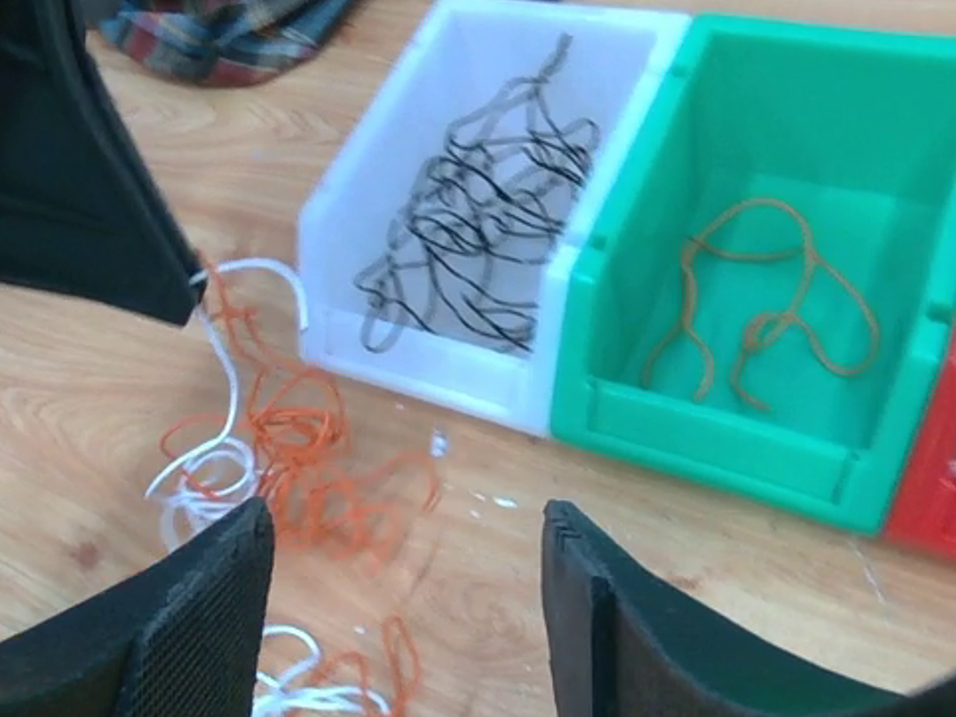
Lengthwise, the white bin comes in at around 184 millimeters.
The z-distance from the camera to the white bin is 397 millimeters.
